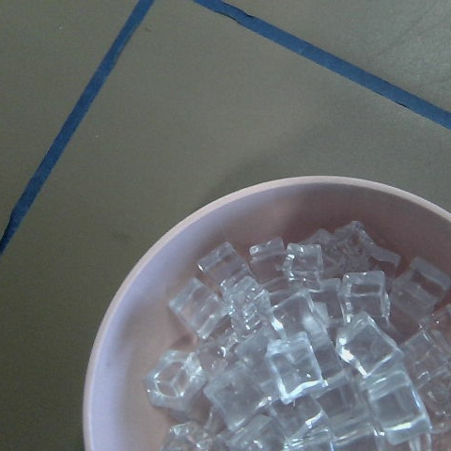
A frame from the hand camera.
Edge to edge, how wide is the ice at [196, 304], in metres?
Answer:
0.027 m
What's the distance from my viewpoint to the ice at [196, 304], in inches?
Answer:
9.4 in
